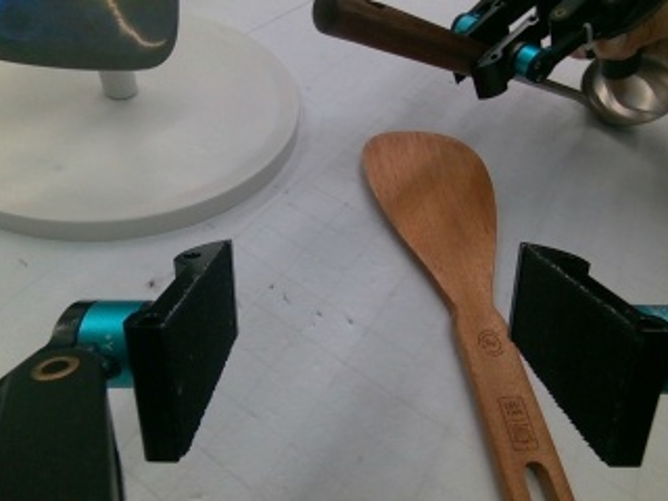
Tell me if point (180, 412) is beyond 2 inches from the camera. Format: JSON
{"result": true}

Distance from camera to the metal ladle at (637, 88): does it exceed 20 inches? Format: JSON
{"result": false}

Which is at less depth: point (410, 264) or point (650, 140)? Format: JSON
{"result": "point (410, 264)"}

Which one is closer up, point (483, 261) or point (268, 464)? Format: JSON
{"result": "point (268, 464)"}

